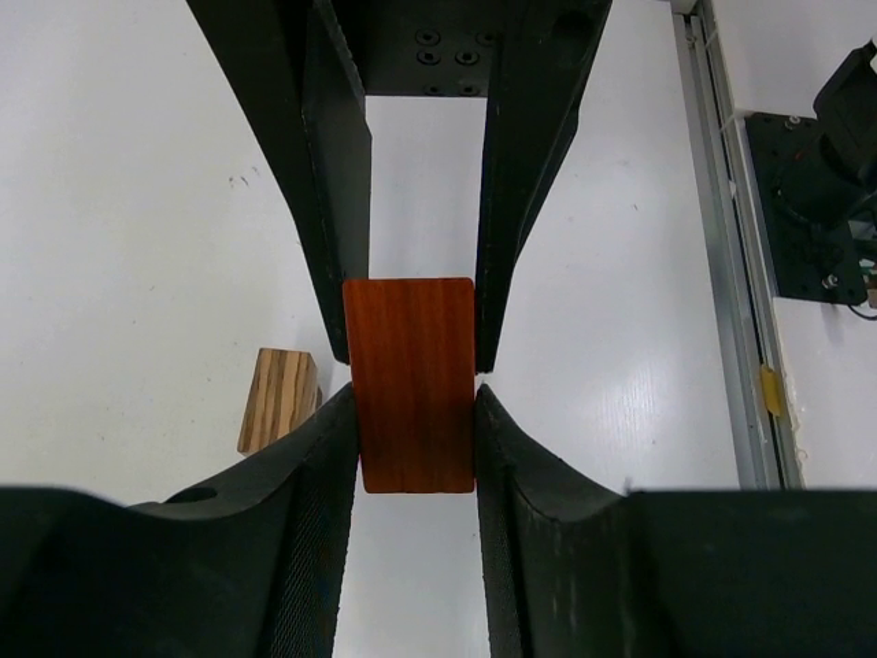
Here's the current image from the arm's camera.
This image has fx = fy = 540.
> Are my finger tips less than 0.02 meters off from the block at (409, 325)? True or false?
False
